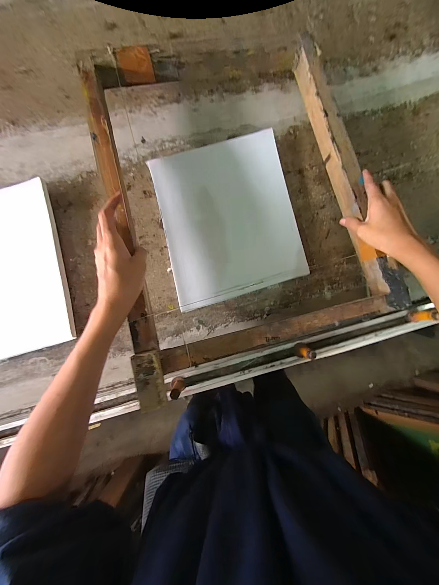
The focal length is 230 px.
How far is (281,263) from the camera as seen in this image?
391 millimetres

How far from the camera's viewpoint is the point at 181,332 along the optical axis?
1.258 feet

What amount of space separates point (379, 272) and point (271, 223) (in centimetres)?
18.5

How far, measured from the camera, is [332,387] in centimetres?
118.0

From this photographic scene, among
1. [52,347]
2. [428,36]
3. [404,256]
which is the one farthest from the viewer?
[428,36]

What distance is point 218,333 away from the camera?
1.266 ft

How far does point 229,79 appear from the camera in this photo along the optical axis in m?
0.447

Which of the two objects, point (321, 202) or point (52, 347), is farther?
point (321, 202)

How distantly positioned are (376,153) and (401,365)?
122.6 centimetres

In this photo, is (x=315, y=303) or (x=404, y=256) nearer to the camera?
(x=404, y=256)

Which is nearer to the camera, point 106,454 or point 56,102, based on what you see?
point 56,102

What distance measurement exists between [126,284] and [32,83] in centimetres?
47.1

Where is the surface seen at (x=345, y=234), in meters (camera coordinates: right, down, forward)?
(0.224, -0.103, 0.409)

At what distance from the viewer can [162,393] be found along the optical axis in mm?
278

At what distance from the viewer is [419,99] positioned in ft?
1.483

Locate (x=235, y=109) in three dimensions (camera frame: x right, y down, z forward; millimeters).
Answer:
(31, -350, 440)

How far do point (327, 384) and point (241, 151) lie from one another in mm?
1180

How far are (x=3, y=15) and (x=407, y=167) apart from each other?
830mm

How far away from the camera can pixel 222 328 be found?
387 millimetres

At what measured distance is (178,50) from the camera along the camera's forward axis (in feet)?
1.229

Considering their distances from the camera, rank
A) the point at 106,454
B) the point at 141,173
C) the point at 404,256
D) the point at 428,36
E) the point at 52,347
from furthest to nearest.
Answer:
1. the point at 106,454
2. the point at 428,36
3. the point at 141,173
4. the point at 52,347
5. the point at 404,256

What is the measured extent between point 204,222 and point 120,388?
30.6 centimetres

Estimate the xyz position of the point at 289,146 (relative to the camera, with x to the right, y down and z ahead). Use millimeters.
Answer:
(132, -273, 431)
